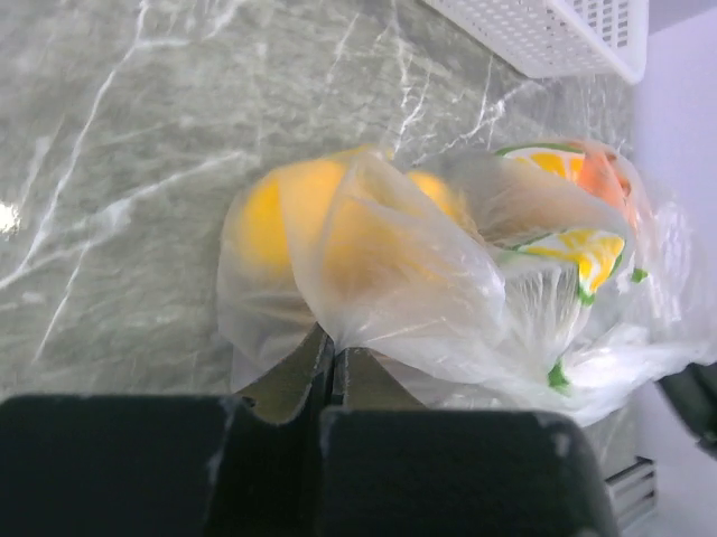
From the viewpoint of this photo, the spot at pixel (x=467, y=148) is 414 mm away.
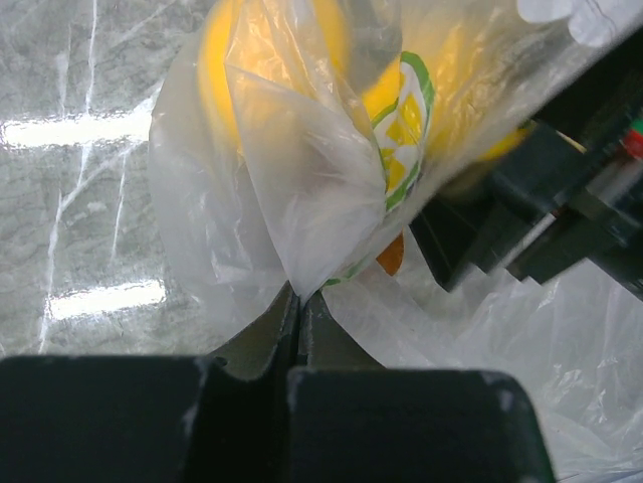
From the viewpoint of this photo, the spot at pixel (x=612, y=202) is 96 mm away.
